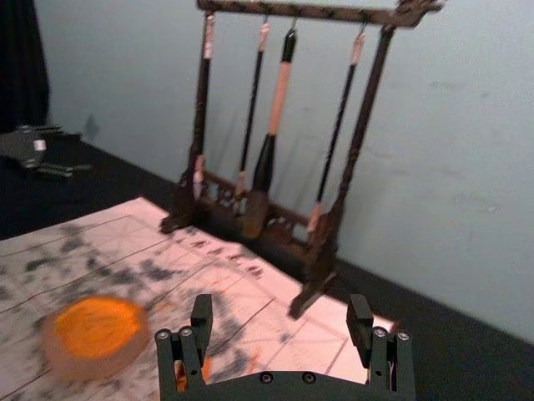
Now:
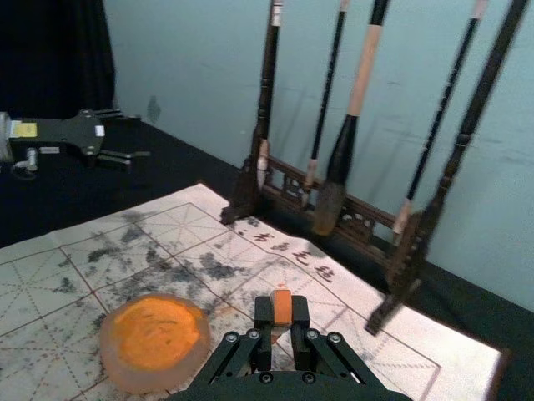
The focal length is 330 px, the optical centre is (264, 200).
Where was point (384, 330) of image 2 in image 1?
[303, 314]
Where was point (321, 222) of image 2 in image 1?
[249, 227]
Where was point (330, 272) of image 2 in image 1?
[260, 270]
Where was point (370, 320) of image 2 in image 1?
[292, 307]
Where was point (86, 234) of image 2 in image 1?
[22, 246]
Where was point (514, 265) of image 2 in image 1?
[406, 256]
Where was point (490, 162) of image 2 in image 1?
[383, 174]
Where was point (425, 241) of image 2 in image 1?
[334, 237]
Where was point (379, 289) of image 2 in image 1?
[299, 280]
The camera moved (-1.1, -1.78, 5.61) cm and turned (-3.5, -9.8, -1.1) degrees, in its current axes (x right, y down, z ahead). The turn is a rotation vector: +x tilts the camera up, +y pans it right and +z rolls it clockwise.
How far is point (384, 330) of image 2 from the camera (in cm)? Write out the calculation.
In image 1: (303, 314)
Lens distortion: small
With the camera's turn undone = (303, 314) rotated by (3.5, 9.8, 1.1) degrees = (359, 297)
Shift in y = 297 - 330 = -33 px
Pixels from centre = 297 - 200 = 97 px
Depth = (focal length * move down - pixels from centre * move ahead) / shift = (330 * (-1.78) - 97 * 5.61) / (-33) = (-587.4 - 544.17) / (-33) = -1131.57 / (-33) = 34.3 cm
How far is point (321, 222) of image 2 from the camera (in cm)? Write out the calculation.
In image 1: (249, 227)
Lens distortion: small
With the camera's turn undone = (249, 227) rotated by (3.5, 9.8, 1.1) degrees = (305, 207)
Shift in x = 305 - 321 = -16 px
Pixels from centre = 305 - 264 = 41 px
Depth = (focal length * move right - pixels from centre * move ahead) / shift = (330 * (-1.1) - 41 * 5.61) / (-16) = (-363 - 230.01) / (-16) = -593.01 / (-16) = 37.1 cm
